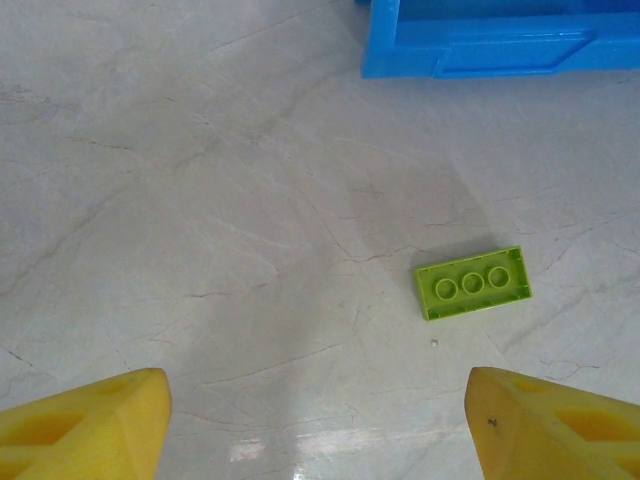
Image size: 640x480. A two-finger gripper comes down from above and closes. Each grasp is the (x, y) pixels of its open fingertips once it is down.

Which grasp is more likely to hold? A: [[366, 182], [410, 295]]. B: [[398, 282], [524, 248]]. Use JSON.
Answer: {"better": "B", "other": "finger_hits_object"}

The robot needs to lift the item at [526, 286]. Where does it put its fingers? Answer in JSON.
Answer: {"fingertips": [[456, 239], [477, 326]]}

